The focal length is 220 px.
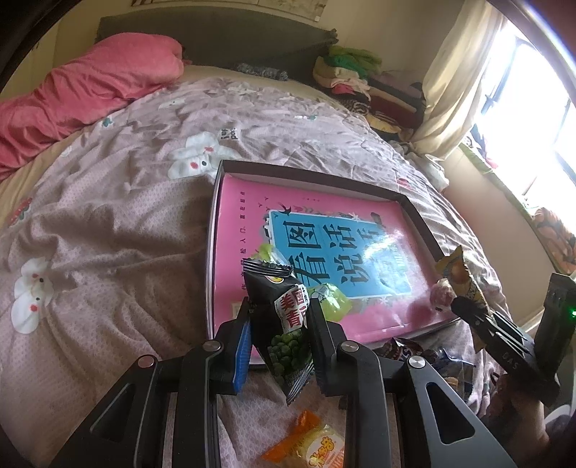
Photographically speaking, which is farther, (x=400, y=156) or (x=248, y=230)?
(x=400, y=156)

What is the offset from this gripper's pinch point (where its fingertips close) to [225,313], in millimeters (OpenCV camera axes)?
(-44, 18, 33)

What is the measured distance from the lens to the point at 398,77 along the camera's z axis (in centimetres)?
137.2

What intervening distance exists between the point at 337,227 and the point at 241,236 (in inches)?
4.69

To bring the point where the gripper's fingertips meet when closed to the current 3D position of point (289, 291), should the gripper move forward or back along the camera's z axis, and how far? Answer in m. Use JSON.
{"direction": "back", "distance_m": 0.027}

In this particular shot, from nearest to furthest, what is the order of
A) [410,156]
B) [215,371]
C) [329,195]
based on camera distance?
[215,371], [329,195], [410,156]

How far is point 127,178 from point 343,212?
0.284m

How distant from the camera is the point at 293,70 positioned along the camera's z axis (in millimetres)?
1427

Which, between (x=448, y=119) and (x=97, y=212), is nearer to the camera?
(x=97, y=212)

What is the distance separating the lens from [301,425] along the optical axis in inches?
4.70

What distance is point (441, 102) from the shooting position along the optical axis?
1110 mm

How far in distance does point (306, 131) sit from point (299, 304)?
1.703 ft

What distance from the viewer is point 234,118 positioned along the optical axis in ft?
1.389

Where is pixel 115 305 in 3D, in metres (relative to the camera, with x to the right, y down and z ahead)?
(-0.133, 0.047, 0.135)

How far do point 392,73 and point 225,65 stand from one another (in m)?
1.524

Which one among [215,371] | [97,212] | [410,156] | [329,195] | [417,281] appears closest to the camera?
[215,371]

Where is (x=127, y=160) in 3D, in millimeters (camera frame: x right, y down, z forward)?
(-219, -121, 238)

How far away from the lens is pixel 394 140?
1461 millimetres

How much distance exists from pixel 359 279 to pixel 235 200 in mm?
162

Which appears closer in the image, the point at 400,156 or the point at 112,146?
the point at 112,146

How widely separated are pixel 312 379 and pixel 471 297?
0.179 metres

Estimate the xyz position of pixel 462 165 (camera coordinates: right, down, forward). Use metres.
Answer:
(1.433, -0.650, 1.253)

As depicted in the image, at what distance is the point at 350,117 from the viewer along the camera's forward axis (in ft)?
2.629

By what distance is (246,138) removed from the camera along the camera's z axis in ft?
1.229

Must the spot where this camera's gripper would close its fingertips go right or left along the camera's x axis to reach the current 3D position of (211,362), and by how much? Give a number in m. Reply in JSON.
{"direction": "left", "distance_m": 0.026}

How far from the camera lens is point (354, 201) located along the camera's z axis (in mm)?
316

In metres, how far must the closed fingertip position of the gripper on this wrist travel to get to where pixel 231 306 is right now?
0.058
